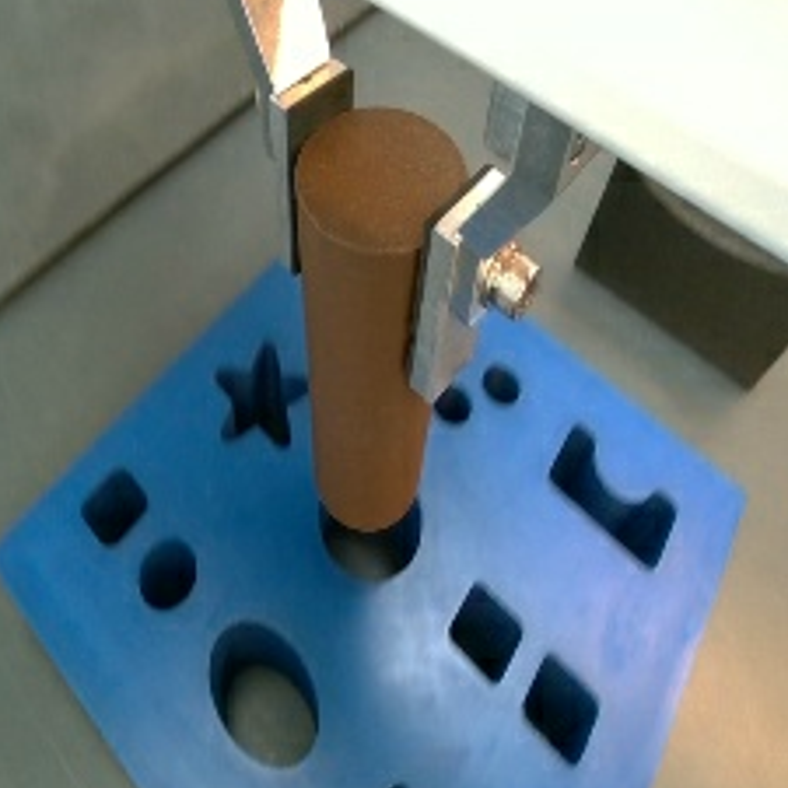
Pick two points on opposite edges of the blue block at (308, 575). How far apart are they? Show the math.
Actual size ≈ 26.9 cm
Edge pixels: (27, 516), (691, 657)
Size in pixels = √((691 - 27)² + (657 - 516)²) = 679 px
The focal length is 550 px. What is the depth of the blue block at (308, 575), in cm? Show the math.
Depth = focal length × actual size / size in pixels = 550 × 26.9 / 679 = 21.8 cm
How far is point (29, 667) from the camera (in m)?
0.25
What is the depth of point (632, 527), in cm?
25.5
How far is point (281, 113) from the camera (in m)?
0.13
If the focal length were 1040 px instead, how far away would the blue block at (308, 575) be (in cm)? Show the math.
Depth = focal length × actual size / size in pixels = 1040 × 26.9 / 679 = 41.2 cm
